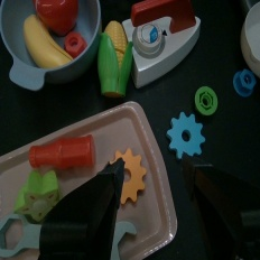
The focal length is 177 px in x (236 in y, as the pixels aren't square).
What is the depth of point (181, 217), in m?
0.23
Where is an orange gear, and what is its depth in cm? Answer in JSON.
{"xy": [132, 177], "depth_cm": 22.6}
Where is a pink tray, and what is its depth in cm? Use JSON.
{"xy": [151, 230], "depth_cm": 22.3}
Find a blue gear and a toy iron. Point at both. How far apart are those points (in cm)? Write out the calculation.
Blue gear: pixel (185, 134), depth ≈ 25.3 cm
Toy iron: pixel (163, 40), depth ≈ 25.1 cm
Offset across the image ≈ 10.6 cm
Depth offset = 25.3 - 25.1 = 0.2 cm
Straight-line distance = √(offset across the image² + depth offset²) = √(10.6² + 0.2²) = 10.6 cm
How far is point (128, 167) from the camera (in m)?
0.23
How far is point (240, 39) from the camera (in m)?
0.29
